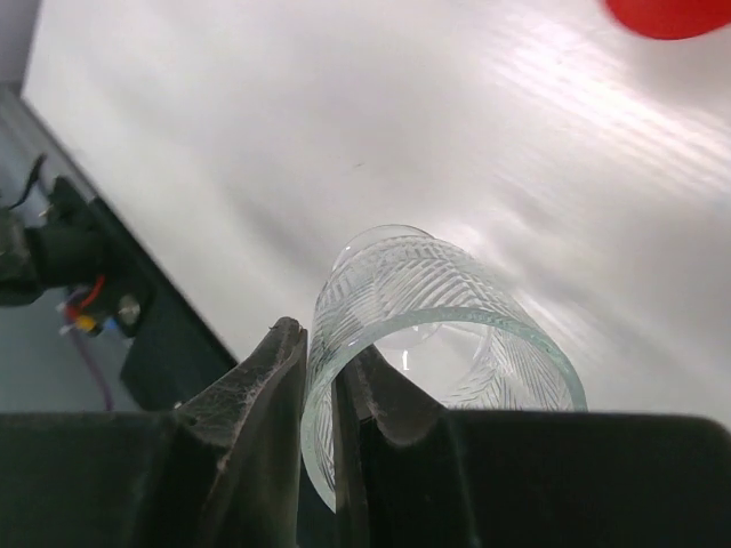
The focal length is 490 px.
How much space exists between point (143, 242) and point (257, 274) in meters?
0.154

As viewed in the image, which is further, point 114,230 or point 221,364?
point 114,230

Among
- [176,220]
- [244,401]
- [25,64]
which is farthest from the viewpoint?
[25,64]

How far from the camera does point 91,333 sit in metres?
0.517

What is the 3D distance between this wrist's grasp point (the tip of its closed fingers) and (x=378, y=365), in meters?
0.048

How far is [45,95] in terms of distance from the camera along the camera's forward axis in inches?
20.99

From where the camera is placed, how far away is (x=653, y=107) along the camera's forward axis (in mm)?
236

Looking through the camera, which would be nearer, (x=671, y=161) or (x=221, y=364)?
(x=671, y=161)

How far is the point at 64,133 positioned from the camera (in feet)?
1.700

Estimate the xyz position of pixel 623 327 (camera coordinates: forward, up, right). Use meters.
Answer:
(0.253, -0.026, 0.127)

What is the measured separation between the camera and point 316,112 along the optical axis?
33.5 cm

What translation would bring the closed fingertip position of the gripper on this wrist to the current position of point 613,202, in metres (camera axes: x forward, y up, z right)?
(0.100, 0.052, 0.135)

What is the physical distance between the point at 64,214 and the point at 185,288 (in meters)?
0.198

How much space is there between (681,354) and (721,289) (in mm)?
34

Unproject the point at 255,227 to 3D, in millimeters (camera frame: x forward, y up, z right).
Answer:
(379, 36, -87)

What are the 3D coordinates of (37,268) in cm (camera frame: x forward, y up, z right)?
(42.1, 0.5, -29.7)

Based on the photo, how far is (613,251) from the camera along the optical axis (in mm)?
251

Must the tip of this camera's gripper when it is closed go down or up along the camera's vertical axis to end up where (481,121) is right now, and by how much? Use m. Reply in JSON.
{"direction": "up", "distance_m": 0.102}

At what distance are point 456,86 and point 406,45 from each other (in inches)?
1.70

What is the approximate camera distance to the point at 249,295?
15.43 inches

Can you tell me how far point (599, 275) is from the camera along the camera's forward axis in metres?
0.256

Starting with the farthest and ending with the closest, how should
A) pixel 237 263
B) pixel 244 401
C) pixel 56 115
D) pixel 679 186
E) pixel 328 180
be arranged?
pixel 56 115 → pixel 237 263 → pixel 328 180 → pixel 679 186 → pixel 244 401

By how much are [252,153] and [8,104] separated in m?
0.418

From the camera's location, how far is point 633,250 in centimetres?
24.6

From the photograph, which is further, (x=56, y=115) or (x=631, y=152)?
(x=56, y=115)

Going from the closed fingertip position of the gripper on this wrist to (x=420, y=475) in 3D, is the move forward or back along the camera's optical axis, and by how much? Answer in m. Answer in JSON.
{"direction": "back", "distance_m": 0.107}

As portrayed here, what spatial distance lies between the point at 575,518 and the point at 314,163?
12.92 inches
